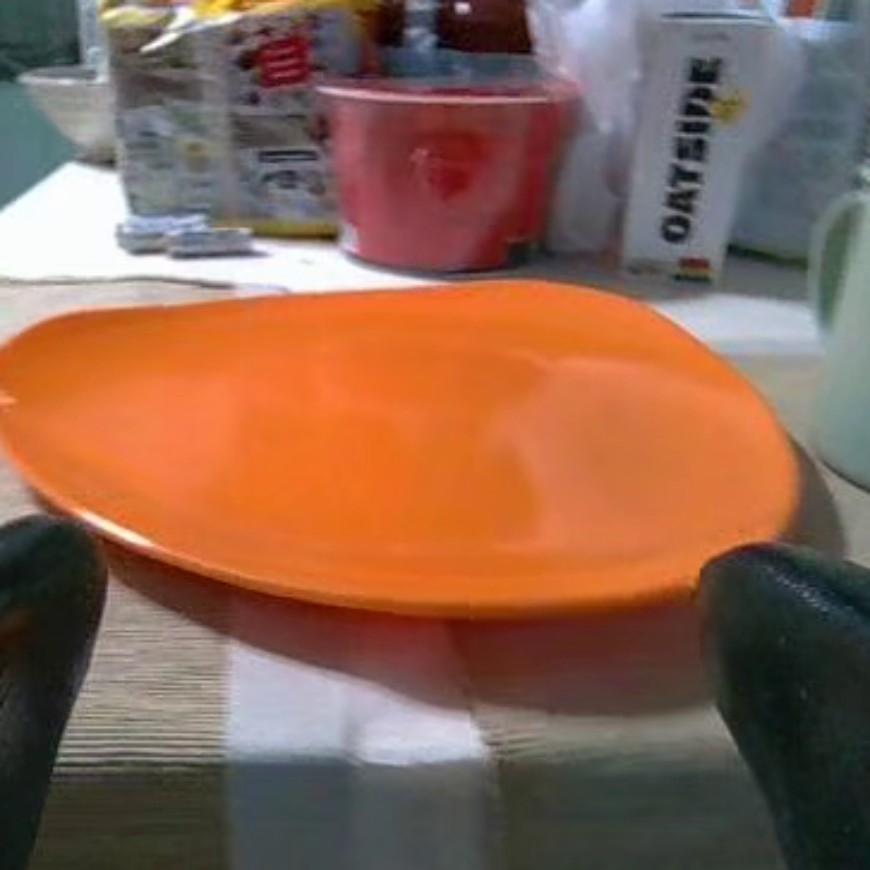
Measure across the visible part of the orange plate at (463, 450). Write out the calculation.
True size ≈ 20.1 cm
Endpoints: (29, 482), (779, 428)
Size in pixels = sqrt((779 - 29)^2 + (482 - 428)^2) = 752 px
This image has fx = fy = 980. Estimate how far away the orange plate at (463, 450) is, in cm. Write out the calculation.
Distance = focal length * true size / size in pixels = 980 * 20.1 / 752 = 26.2 cm
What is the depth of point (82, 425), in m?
0.282
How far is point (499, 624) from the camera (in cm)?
20.5
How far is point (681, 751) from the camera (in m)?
0.174
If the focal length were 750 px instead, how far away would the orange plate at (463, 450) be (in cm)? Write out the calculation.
Distance = focal length * true size / size in pixels = 750 * 20.1 / 752 = 20.0 cm
